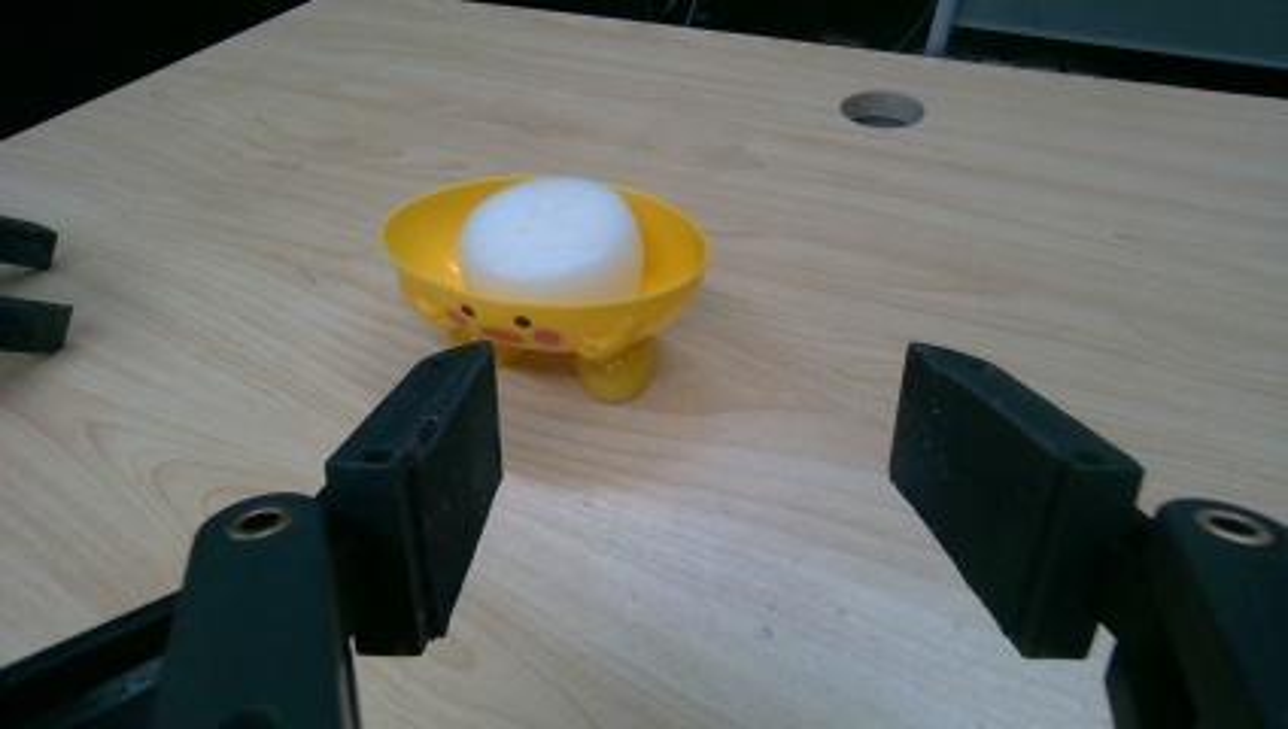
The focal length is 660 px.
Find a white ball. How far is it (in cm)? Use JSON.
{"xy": [551, 250], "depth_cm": 22.1}
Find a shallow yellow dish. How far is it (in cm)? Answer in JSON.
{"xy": [602, 329], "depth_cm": 22.0}
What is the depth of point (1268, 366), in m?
0.248
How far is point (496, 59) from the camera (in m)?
0.496
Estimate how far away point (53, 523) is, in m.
0.236
